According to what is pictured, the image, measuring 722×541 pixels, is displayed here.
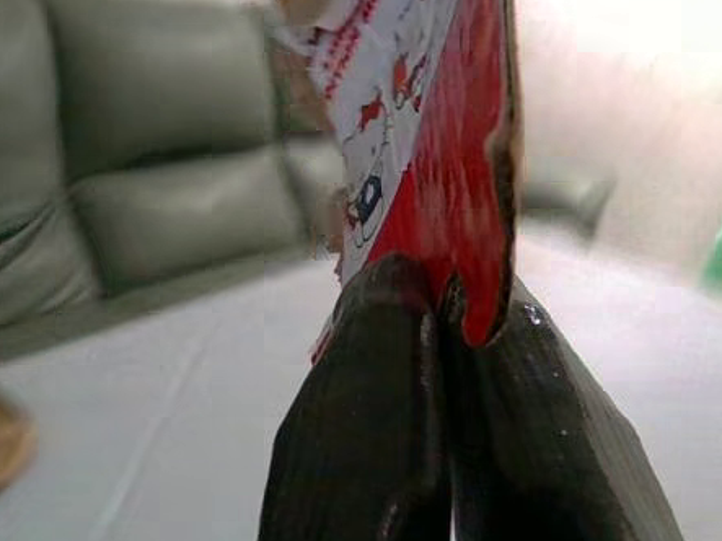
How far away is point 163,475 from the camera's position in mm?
309

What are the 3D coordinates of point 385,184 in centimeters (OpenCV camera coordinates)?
(0.5, -1.9, 14.2)

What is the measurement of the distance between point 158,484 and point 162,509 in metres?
0.02

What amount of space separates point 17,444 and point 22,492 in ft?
0.07

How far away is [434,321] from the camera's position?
0.256 ft

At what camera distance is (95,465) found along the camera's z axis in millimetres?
311

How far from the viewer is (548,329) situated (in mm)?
71

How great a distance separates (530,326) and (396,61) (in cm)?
8.9

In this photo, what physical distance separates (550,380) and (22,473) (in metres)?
0.30

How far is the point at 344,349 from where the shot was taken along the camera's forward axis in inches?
2.73

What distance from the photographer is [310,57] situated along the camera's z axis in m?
0.18

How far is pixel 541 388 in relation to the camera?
0.212ft

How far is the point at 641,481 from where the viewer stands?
0.06m

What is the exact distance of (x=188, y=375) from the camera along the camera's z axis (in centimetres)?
39.1

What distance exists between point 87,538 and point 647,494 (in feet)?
0.86

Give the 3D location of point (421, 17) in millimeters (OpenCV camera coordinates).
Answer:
(12, -50, 128)

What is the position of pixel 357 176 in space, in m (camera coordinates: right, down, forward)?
(-0.001, -0.024, 0.168)
